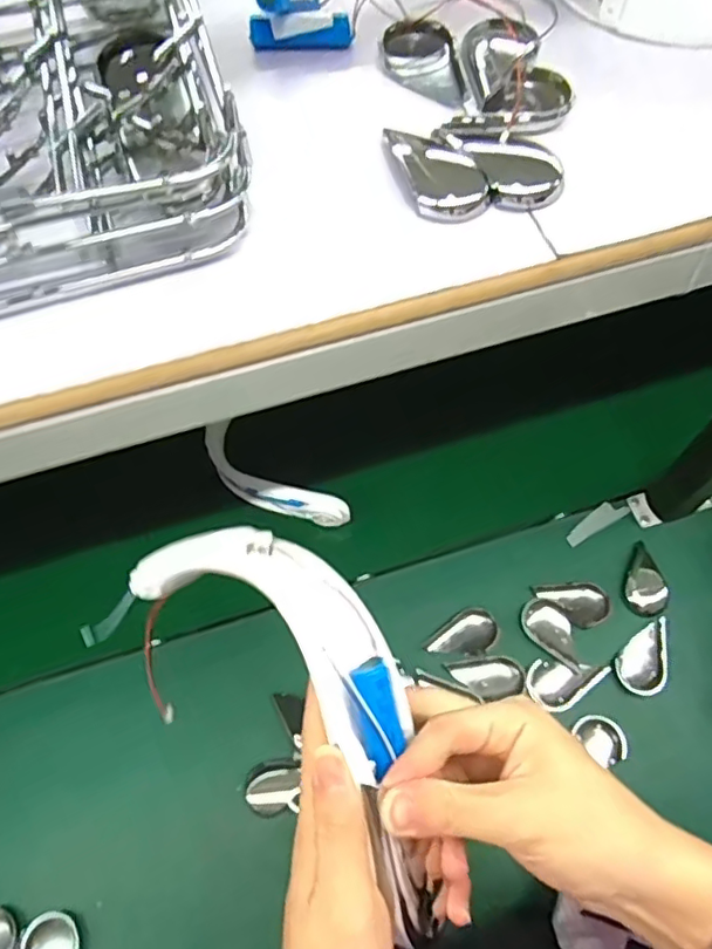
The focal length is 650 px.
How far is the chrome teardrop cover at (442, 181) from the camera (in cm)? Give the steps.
Endpoints: (400, 131), (454, 222)
Real size: about 6.0 cm
Size in pixels = sqrt((454 - 400)^2 + (222 - 131)^2) = 106 px
Depth = focal length * real size / size in pixels = 650 * 6.0 / 106 = 36.8 cm
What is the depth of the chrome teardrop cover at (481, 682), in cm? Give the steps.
Endpoints: (456, 683), (524, 674)
Real size: about 7.1 cm
Size in pixels = sqrt((524 - 456)^2 + (683 - 674)^2) = 69 px
Depth = focal length * real size / size in pixels = 650 * 7.1 / 69 = 66.9 cm
